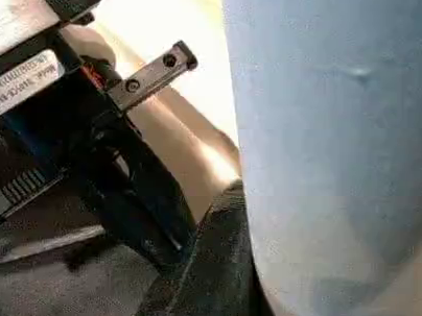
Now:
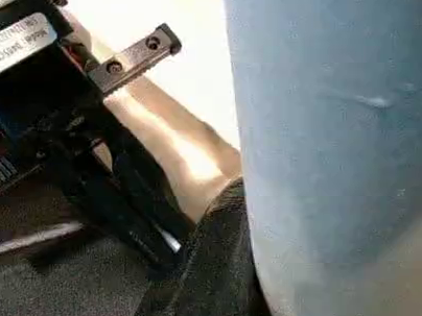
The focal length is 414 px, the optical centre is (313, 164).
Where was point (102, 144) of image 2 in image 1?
[120, 157]
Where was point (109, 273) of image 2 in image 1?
[131, 277]
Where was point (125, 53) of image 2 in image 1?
[144, 71]
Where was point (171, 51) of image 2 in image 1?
[189, 67]
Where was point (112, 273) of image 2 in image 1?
[134, 277]
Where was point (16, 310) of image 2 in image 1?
[48, 307]
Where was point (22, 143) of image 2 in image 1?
[48, 159]
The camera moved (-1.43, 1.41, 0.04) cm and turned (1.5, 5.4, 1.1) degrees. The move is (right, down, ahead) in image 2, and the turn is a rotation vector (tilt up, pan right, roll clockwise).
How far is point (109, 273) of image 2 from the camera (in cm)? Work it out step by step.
Match in image 1: (131, 277)
Lens distortion: small
With the camera's turn undone = (131, 277) rotated by (-1.5, -5.4, -1.1) degrees = (83, 299)
Disparity in x = 83 - 109 = -26 px
Pixels from centre = 83 - 313 = -230 px
Depth = (focal length * move right - pixels from centre * move ahead) / disparity = (414 * (-1.43) - (-230) * 0.04) / (-26) = (-592.02 - (-9.2)) / (-26) = -582.82 / (-26) = 22.4 cm
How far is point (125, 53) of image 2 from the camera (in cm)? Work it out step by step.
Match in image 1: (144, 71)
Lens distortion: small
With the camera's turn undone = (144, 71) rotated by (-1.5, -5.4, -1.1) degrees = (96, 82)
Disparity in x = 96 - 125 = -29 px
Pixels from centre = 96 - 313 = -217 px
Depth = (focal length * move right - pixels from centre * move ahead) / disparity = (414 * (-1.43) - (-217) * 0.04) / (-29) = (-592.02 - (-8.68)) / (-29) = -583.34 / (-29) = 20.1 cm
